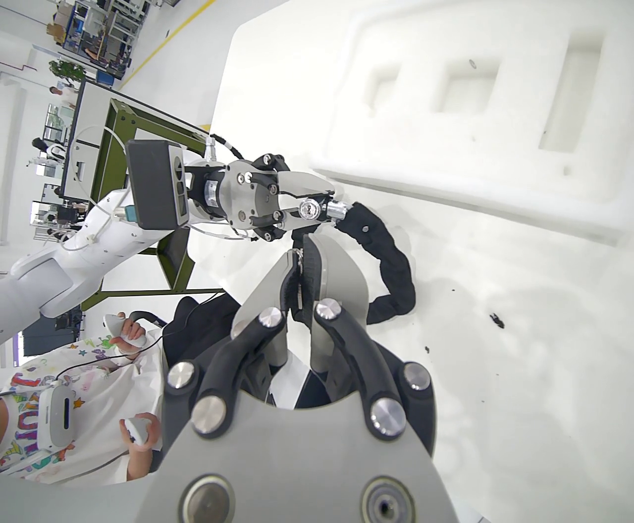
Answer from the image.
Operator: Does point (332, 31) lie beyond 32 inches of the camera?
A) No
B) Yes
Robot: A
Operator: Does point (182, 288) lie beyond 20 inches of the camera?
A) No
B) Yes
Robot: B
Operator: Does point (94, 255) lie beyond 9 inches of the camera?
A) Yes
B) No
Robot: A
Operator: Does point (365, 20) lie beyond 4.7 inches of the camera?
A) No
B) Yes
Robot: B
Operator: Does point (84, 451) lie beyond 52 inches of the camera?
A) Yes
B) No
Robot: B
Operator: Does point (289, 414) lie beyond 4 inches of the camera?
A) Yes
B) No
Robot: B
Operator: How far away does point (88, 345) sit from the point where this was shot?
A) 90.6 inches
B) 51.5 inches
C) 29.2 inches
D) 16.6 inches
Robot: C
